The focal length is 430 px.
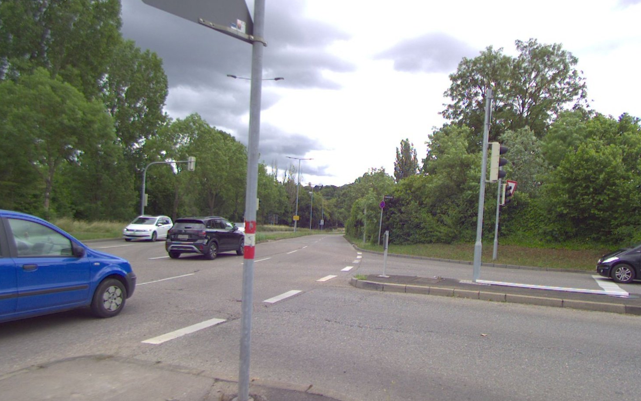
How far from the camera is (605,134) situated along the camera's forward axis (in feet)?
61.3

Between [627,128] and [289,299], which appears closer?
[289,299]

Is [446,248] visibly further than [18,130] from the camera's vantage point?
No

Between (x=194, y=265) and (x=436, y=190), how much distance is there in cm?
1467

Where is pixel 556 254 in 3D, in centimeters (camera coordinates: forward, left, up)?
(1751, -993, -218)

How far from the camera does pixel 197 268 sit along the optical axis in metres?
12.6

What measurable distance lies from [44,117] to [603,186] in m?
31.6

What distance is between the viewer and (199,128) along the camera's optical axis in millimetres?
42440

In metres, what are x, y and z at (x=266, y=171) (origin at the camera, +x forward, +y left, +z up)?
(80.72, 9.87, 5.04)

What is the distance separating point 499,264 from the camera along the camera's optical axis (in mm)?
17440

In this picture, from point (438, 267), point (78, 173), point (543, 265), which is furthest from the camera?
point (78, 173)

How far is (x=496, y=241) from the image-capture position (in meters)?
20.0

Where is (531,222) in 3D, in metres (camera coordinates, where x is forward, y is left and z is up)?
(19.84, -10.00, -0.99)

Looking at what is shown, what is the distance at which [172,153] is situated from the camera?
136 feet

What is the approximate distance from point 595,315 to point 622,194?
12595 millimetres

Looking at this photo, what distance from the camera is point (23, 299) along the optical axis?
5.32 m

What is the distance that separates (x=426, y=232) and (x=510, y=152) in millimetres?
5882

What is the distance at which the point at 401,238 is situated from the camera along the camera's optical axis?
2428 centimetres

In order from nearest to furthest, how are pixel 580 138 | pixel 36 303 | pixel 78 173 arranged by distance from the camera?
1. pixel 36 303
2. pixel 580 138
3. pixel 78 173

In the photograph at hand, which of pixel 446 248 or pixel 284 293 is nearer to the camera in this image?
pixel 284 293

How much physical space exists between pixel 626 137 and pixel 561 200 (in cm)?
343

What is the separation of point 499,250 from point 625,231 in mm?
4871

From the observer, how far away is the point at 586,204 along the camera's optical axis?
17.5m
